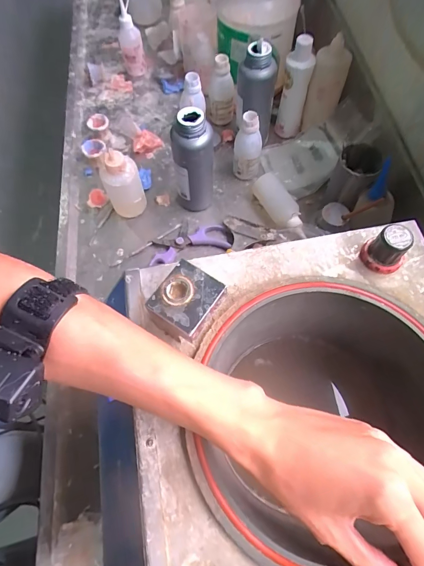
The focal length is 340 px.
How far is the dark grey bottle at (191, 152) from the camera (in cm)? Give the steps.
Edges: (192, 106), (191, 211)
Real size ≈ 18.0 cm
Size in pixels = √((192 - 191)² + (211 - 106)²) = 105 px
Distance from the camera = focal length × real size / size in pixels = 340 × 18.0 / 105 = 58.3 cm
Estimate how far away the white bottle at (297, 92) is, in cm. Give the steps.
Edges: (307, 33), (281, 138)
Real size ≈ 20.6 cm
Size in pixels = √((307 - 281)² + (138 - 33)²) = 108 px
Distance from the camera = focal length × real size / size in pixels = 340 × 20.6 / 108 = 64.9 cm
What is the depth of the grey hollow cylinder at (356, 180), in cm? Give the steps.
Edges: (368, 144), (340, 203)
Real size ≈ 10.8 cm
Size in pixels = √((368 - 340)² + (203 - 144)²) = 65 px
Distance from the camera = focal length × real size / size in pixels = 340 × 10.8 / 65 = 56.5 cm
